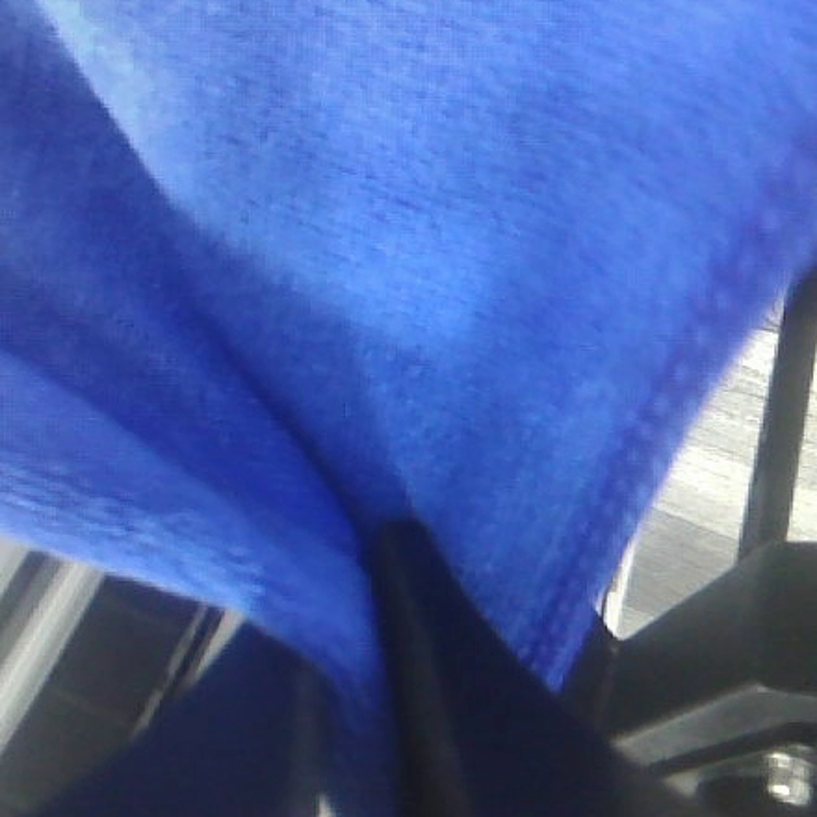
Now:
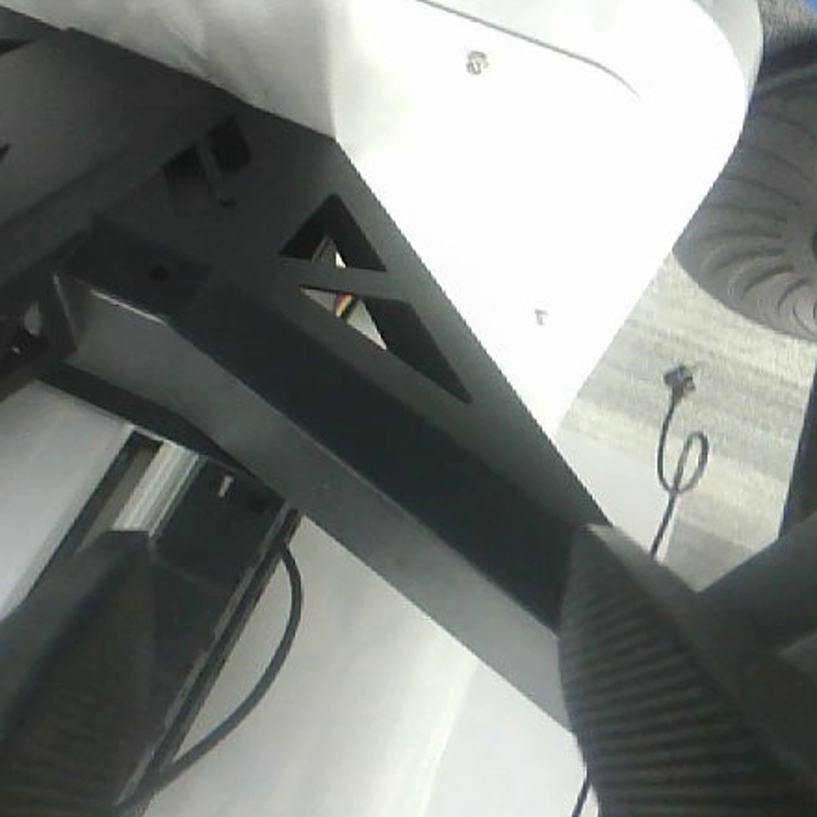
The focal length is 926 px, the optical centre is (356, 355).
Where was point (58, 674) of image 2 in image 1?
on the gripper
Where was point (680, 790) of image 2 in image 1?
on the gripper
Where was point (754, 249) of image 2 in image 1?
hidden
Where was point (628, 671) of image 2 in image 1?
on the gripper
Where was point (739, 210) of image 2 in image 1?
hidden
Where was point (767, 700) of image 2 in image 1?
on the gripper
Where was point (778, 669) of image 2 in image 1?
on the gripper
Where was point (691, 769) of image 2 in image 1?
on the gripper
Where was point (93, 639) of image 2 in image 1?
on the gripper
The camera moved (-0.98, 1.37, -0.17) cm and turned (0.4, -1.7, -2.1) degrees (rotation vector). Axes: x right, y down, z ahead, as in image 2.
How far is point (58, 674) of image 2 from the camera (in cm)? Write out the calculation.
Match in image 1: it moves with the camera, so can't triangulate
Depth: about 8.6 cm
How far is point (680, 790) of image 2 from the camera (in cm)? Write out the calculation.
Match in image 1: it moves with the camera, so can't triangulate
Depth: about 8.6 cm
